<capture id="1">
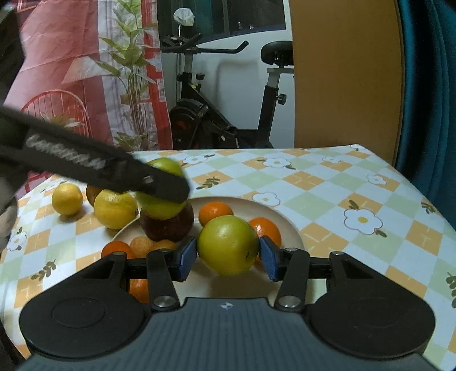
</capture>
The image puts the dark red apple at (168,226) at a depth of 20 cm.
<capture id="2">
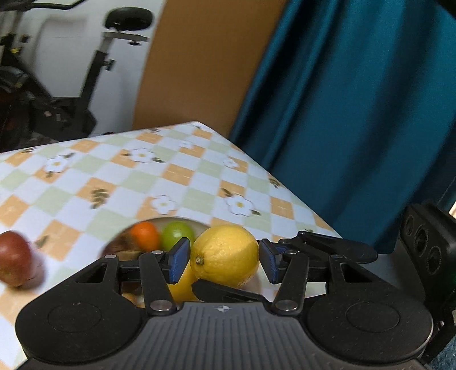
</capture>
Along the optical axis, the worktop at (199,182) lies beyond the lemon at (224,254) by 23 cm.
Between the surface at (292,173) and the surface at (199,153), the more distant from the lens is the surface at (292,173).
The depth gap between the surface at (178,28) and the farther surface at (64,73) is 32 cm.
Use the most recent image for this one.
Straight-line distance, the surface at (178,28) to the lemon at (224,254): 54 cm.
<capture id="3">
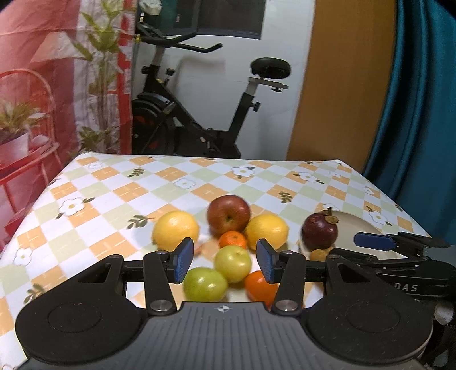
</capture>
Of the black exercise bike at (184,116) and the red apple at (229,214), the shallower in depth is the red apple.
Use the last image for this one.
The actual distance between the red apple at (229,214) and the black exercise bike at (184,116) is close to 91 cm.
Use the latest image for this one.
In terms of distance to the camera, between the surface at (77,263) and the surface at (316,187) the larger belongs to the surface at (316,187).
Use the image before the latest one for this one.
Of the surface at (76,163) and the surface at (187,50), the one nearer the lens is the surface at (76,163).
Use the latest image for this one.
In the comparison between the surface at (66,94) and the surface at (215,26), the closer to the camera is the surface at (66,94).
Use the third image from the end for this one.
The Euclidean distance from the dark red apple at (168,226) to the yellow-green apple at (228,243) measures 10 cm.
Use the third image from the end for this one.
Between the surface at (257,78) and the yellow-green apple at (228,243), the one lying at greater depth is the surface at (257,78).
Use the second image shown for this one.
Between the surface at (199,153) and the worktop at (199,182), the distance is 11 cm.
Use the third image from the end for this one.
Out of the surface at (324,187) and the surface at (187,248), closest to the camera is the surface at (187,248).
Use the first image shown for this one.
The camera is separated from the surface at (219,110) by 145 cm.
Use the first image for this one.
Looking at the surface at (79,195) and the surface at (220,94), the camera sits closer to the surface at (79,195).
